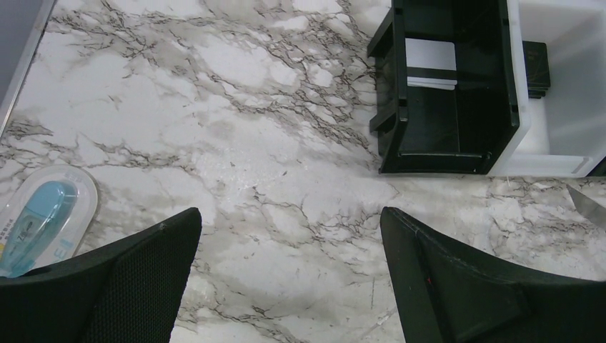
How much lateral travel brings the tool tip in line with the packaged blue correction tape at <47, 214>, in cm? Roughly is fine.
23 cm left
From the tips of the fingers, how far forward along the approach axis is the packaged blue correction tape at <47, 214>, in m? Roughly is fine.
0.07 m
